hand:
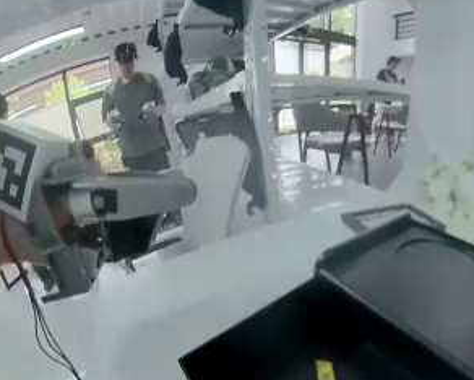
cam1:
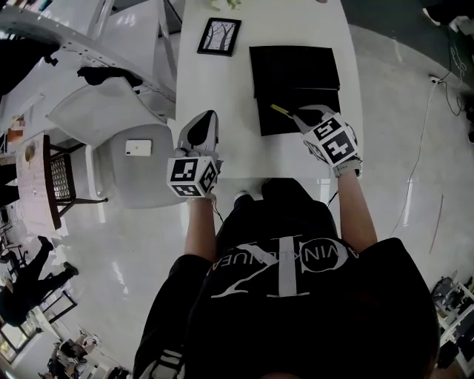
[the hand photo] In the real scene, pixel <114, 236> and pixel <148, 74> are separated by 2130mm, point to point.
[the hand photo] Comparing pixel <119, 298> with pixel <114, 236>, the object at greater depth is pixel <119, 298>.
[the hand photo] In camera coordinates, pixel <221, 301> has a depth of 281mm.
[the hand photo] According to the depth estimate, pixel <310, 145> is 1648mm from the camera.
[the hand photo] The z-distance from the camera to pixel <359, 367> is 148mm.
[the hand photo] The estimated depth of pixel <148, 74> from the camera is 2074mm.
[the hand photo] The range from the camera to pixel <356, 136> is 1478mm.
